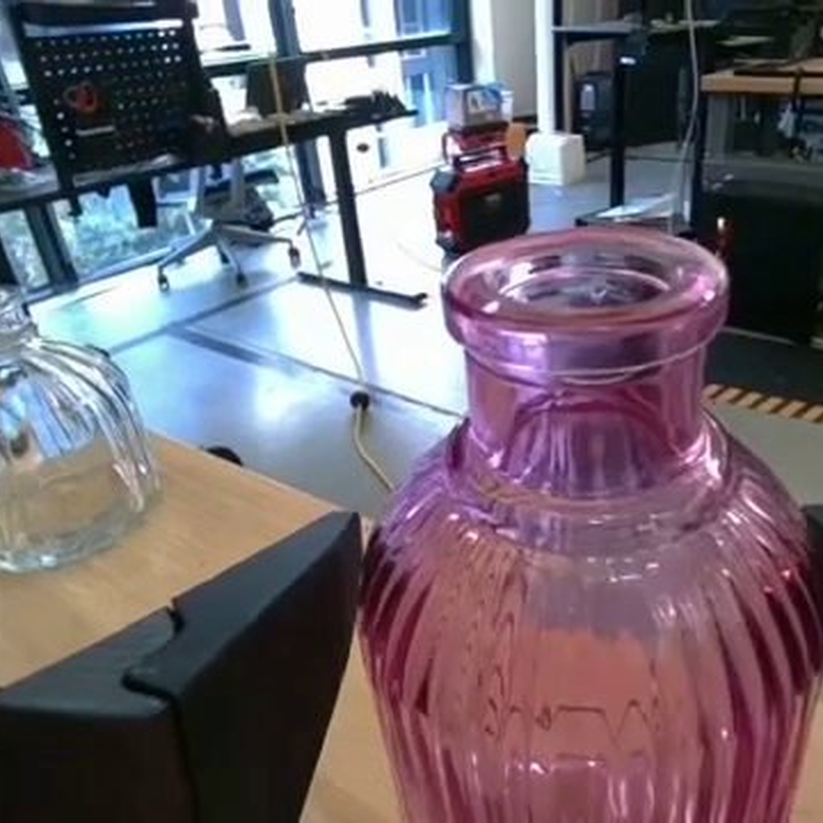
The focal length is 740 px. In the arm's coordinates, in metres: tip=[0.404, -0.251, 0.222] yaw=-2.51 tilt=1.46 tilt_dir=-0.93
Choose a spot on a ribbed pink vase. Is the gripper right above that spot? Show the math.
Ribbed pink vase: at (595, 627)
Going straight down, the gripper lands at: (583, 539)
Gap right in the picture ~ 0.000 m
Gap up in the picture ~ -0.027 m
Picture right, in the arm's axes = (cos(yaw), sin(yaw)) = (cos(-2.51), sin(-2.51)) = (-0.807, -0.590)
Picture up, in the arm's axes = (-sin(yaw), cos(yaw)) = (0.590, -0.807)
Move = gap right * picture right + gap up * picture up = 0.000 * (-0.807, -0.590) + (-0.027) * (0.590, -0.807) = (-0.016, 0.022) m
Target = tip + move = (0.404, -0.251) + (-0.016, 0.022) = (0.388, -0.229) m
Length of the move = sqrt((-0.016)**2 + 0.022**2) = 0.027 m
Lined up (within 0.02 m)? 0.027 >= 0.02, so no
